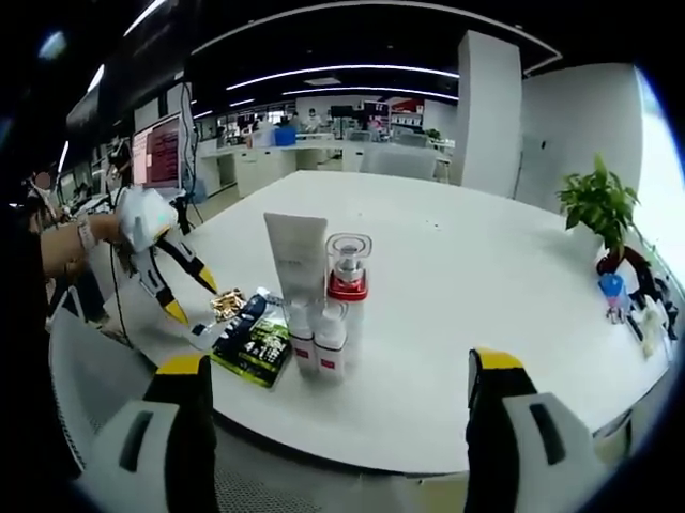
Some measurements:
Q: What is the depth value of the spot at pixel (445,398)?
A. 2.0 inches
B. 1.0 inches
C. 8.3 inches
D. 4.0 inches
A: C. 8.3 inches
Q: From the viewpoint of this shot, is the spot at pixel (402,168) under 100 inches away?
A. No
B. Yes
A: B. Yes
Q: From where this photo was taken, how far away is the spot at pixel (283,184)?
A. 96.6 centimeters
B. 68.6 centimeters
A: A. 96.6 centimeters
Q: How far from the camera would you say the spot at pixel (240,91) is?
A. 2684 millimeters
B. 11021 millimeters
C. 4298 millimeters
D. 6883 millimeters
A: C. 4298 millimeters
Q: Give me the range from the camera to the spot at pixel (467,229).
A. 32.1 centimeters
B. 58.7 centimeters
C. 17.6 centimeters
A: B. 58.7 centimeters
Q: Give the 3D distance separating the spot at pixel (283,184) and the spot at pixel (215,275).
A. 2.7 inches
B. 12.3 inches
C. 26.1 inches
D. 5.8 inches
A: C. 26.1 inches
